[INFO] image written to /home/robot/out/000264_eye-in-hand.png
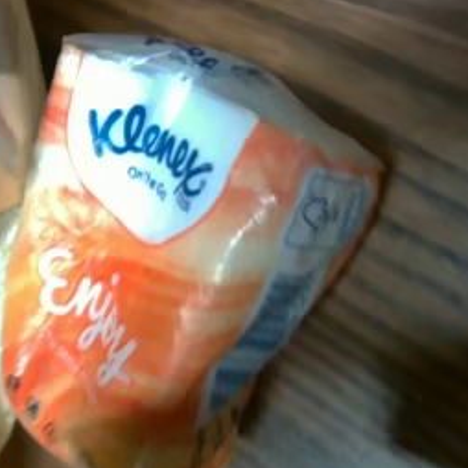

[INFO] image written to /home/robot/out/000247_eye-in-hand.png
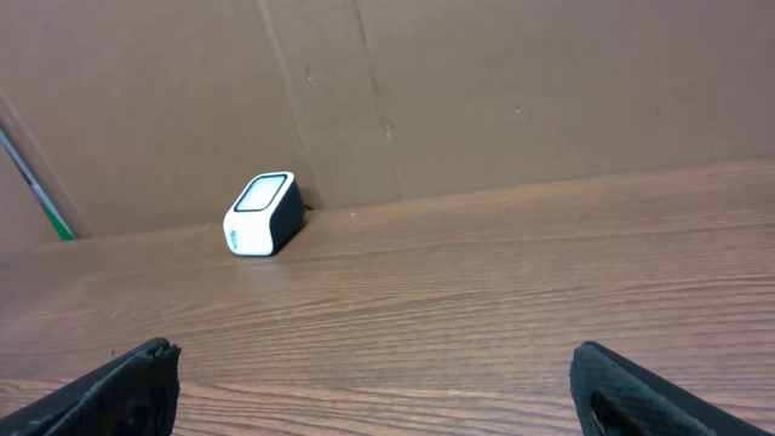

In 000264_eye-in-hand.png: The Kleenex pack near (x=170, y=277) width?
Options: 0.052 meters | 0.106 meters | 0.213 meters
0.052 meters

